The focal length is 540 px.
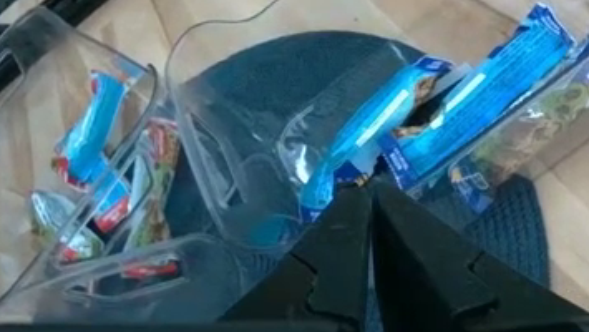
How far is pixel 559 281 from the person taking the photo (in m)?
0.262

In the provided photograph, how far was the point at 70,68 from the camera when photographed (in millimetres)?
605

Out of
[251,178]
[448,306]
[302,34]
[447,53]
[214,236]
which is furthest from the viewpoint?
[302,34]

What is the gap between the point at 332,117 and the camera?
0.378 meters

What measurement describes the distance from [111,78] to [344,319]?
479mm

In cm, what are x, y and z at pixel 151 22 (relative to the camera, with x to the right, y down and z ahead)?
(-14.9, -15.1, 56.6)

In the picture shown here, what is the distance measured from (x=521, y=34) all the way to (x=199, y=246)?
8.39 inches

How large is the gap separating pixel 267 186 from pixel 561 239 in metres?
0.189

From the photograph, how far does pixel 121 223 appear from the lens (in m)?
0.409

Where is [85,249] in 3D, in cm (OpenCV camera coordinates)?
(-15.2, 6.0, 40.9)

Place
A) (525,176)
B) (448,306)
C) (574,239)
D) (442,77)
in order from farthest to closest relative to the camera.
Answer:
(442,77), (525,176), (574,239), (448,306)

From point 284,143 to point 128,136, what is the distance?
0.163 meters

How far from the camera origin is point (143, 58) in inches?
21.45

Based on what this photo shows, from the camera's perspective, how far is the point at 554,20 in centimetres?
30.5

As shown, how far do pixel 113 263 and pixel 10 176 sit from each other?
34.4 centimetres

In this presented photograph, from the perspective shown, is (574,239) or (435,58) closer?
(574,239)

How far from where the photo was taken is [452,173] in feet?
0.924

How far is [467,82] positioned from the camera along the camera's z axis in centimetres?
30.2

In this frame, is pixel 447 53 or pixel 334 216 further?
pixel 447 53

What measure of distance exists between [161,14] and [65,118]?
14.5 centimetres

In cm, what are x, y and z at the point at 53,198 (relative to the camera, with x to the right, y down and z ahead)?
(-20.1, 2.6, 46.8)

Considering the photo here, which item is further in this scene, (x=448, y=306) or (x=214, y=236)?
(x=214, y=236)

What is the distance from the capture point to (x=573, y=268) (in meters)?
0.261
